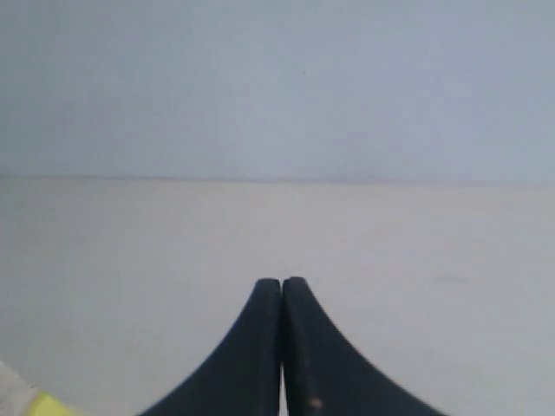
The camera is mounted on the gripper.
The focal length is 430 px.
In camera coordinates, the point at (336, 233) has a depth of 21.3 inches.
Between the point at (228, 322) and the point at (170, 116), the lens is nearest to the point at (228, 322).
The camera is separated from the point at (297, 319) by 3.6 inches.
